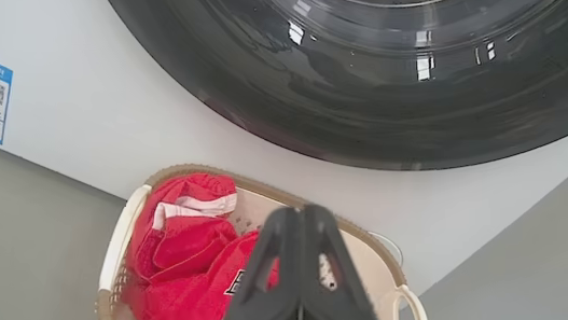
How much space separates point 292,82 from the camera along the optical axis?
0.455 meters

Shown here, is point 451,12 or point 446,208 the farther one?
point 446,208

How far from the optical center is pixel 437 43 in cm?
45.5

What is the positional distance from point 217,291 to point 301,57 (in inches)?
8.45

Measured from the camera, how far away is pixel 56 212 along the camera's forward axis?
613 mm

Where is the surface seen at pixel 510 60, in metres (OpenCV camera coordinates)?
(0.187, -0.081, 0.420)

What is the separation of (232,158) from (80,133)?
0.166m

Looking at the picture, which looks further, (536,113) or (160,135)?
(160,135)

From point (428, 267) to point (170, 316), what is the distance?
332 millimetres

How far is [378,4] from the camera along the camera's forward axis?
453mm

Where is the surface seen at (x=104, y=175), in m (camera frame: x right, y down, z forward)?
(-0.204, 0.018, 0.607)

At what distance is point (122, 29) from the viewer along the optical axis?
48.0 cm

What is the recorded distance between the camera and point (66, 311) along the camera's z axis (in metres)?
0.540

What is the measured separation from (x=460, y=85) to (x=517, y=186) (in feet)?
0.561

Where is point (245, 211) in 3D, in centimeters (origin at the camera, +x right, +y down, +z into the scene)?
(-4.0, 5.9, 58.6)

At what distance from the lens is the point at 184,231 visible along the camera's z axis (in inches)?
19.44

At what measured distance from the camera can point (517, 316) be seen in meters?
0.865

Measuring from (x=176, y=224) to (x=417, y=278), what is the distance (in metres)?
0.336

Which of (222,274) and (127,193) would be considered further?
(127,193)

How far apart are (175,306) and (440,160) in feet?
0.899

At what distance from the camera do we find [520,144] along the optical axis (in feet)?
1.473
